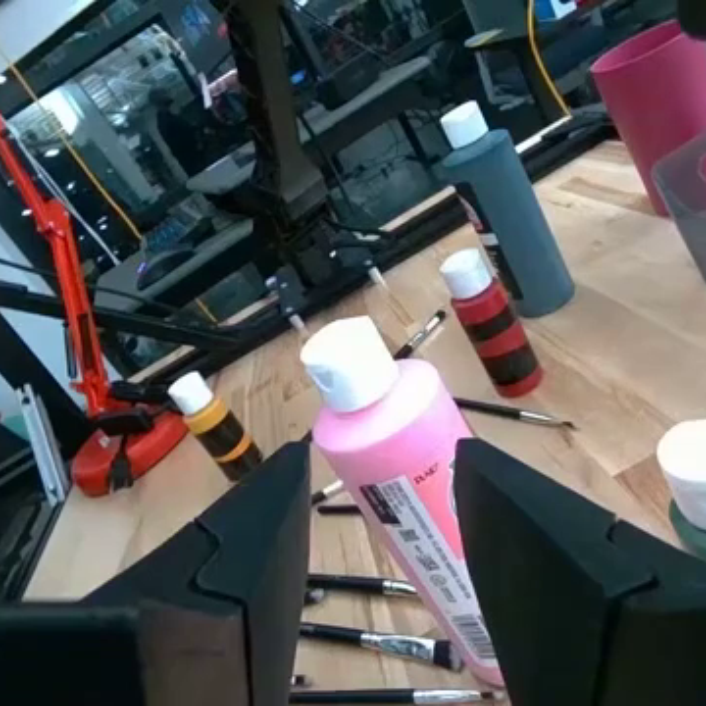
- Compute the real length of the red bottle. Roughly is fine.
- Approximately 11cm
- Teleop here, how wide is the red bottle so I can set the jaws? Roughly is fine.
- Approximately 3cm
- Tell me how far into the scene the red bottle sits, measured from the camera. Roughly is fine.
- Approximately 40cm
